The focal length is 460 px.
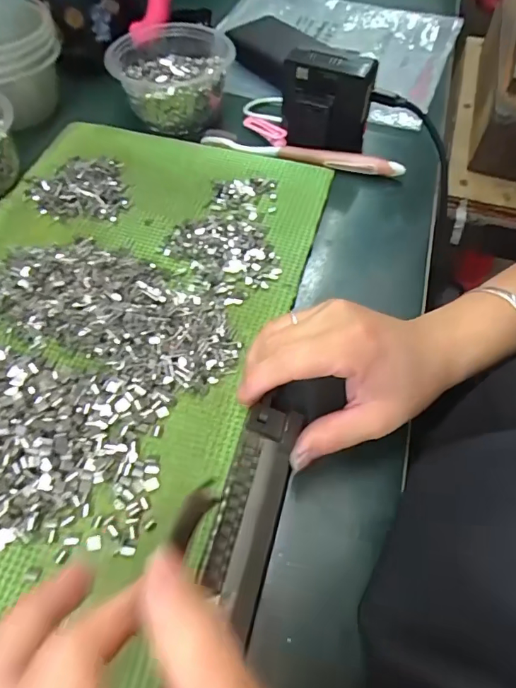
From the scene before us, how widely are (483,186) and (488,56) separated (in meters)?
0.156

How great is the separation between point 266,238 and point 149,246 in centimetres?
9.2

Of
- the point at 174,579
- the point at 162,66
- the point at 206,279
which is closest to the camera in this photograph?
the point at 174,579

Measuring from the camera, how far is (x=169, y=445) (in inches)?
10.72

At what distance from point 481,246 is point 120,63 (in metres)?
0.383

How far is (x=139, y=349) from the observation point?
11.40 inches

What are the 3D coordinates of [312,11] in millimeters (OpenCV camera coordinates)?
(71, -437, 603)

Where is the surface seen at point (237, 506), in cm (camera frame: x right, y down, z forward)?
(-1.1, 8.6, 24.3)

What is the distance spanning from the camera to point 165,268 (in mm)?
347

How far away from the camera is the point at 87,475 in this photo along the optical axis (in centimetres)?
25.9

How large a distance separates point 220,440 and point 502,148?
0.359 meters

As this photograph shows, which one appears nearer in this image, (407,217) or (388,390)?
(388,390)

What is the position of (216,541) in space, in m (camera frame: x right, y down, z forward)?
(-0.021, 0.100, 0.233)

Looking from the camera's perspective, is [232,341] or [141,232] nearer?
[232,341]

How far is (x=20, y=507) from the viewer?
0.248 metres

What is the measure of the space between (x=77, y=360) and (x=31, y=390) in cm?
3.7

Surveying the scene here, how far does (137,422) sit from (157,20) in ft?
1.374

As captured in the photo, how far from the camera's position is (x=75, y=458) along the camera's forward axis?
0.869 feet

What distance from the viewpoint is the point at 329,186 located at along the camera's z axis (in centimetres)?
40.2

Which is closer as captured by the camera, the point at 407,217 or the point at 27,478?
the point at 27,478

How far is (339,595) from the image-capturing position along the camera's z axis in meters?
0.239

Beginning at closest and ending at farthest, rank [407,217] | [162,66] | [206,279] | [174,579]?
[174,579]
[206,279]
[407,217]
[162,66]

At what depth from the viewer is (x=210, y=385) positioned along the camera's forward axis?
29.2cm
